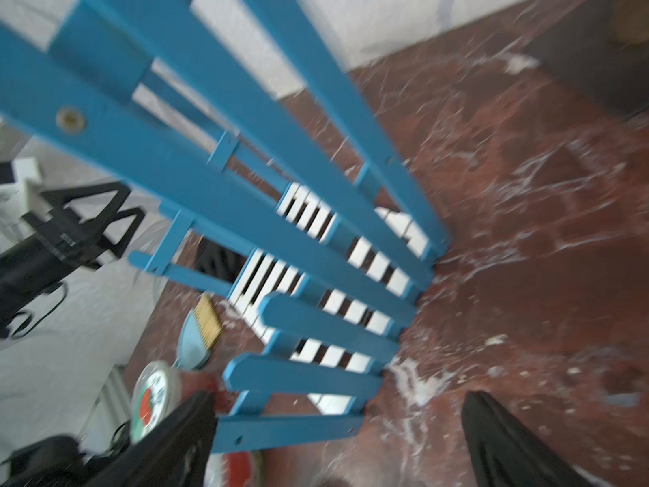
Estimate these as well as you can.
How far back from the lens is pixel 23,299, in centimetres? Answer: 33.6 cm
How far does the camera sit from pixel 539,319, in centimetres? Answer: 20.2 cm
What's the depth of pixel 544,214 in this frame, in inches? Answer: 8.9 in
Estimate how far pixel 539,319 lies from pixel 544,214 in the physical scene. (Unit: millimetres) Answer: 86 mm
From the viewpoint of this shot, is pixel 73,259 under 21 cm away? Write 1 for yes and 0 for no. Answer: 0
